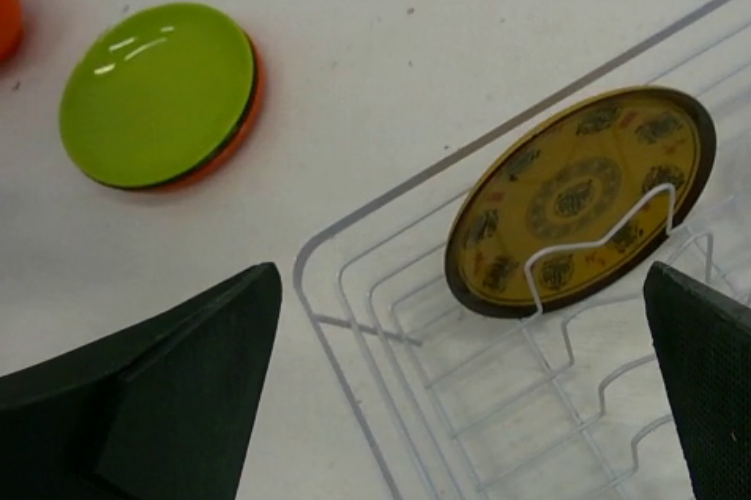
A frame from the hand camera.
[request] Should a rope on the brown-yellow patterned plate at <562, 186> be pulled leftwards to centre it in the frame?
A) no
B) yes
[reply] B)
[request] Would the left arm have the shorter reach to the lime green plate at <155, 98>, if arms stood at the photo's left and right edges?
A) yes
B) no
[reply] A)
